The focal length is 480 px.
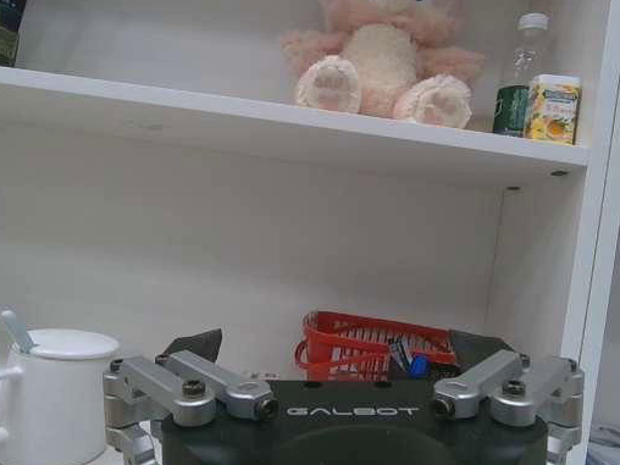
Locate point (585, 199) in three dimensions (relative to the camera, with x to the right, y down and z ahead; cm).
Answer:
(26.7, -3.2, 45.8)

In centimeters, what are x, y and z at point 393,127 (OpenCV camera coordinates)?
(8.2, -10.3, 47.0)

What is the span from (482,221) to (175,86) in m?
0.506

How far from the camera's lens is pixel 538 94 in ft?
1.630

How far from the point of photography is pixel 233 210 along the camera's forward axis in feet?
2.365

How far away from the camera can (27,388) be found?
378 mm

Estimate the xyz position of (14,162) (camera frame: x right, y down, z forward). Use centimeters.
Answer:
(-46.4, -10.9, 74.5)

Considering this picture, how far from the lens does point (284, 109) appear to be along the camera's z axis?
47.8 centimetres

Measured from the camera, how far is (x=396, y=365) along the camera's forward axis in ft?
1.573

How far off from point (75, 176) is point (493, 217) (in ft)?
2.093

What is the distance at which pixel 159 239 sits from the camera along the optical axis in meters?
0.727

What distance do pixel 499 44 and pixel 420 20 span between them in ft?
0.574

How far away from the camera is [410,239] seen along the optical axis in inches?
27.76

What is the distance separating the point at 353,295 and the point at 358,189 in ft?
0.517

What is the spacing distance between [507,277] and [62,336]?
1.734 feet

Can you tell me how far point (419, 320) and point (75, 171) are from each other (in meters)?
0.571

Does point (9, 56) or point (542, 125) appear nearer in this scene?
point (542, 125)

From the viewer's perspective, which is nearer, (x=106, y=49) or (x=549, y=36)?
(x=549, y=36)

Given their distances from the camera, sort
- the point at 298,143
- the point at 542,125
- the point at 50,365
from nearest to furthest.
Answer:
the point at 50,365 → the point at 542,125 → the point at 298,143

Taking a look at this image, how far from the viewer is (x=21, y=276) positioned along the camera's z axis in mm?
739

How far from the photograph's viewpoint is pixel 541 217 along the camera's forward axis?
0.554 metres

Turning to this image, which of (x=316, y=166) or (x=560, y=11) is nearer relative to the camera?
(x=560, y=11)

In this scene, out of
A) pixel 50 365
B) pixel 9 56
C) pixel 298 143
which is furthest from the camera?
pixel 9 56
